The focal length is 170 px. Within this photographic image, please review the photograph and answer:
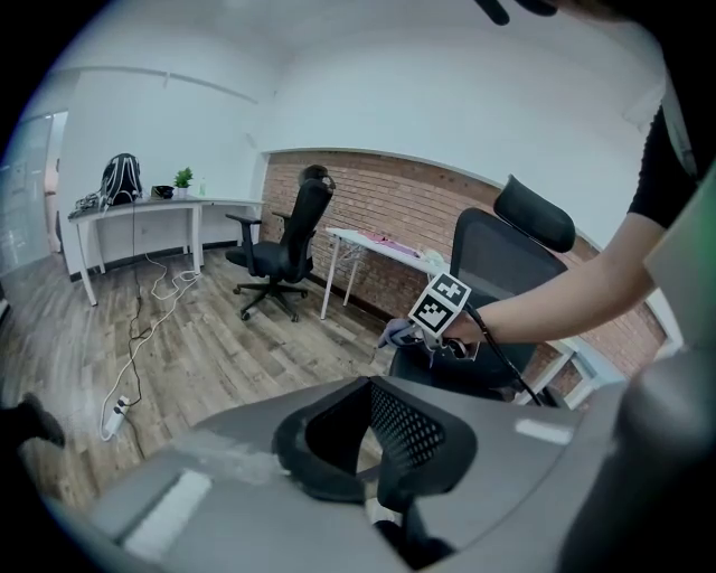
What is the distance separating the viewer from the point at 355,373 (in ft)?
3.325

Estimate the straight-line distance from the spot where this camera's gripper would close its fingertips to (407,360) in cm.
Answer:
25.8

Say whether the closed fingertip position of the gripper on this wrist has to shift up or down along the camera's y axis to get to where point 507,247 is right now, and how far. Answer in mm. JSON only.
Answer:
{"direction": "up", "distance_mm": 203}

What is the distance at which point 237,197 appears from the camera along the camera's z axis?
68.43 inches

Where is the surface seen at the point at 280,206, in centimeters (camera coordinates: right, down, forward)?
(-107.1, -113.6, 185.8)

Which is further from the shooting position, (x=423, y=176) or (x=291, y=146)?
(x=291, y=146)

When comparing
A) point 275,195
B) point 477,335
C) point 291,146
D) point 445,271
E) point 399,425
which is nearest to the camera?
point 399,425

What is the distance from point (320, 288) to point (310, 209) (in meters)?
1.021

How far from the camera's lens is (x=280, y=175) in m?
1.729

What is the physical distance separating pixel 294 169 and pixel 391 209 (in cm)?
131.8

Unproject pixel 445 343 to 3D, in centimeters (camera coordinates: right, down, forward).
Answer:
(15.3, 8.9, 29.6)

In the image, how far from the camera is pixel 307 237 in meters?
1.065

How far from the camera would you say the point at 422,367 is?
335 millimetres

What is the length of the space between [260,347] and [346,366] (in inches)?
22.22

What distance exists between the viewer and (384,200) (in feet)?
4.294

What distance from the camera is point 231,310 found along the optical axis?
1102mm

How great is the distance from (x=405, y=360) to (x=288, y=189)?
223.3cm

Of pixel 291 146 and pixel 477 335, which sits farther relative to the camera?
pixel 291 146

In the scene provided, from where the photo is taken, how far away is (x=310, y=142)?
1.307 meters

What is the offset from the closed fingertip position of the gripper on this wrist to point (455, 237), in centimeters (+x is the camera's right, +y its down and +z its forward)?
(26.0, -22.5, 33.7)

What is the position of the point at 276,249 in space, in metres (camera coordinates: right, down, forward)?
(-0.641, -0.343, 1.124)

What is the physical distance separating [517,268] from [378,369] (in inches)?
38.23

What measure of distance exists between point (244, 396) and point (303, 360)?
0.397 m

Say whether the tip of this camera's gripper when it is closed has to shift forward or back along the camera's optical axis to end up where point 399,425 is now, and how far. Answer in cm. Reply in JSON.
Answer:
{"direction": "back", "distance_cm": 3.5}

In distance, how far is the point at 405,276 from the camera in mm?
1423

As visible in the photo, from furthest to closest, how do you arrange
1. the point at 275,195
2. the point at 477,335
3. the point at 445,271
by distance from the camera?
the point at 275,195
the point at 445,271
the point at 477,335
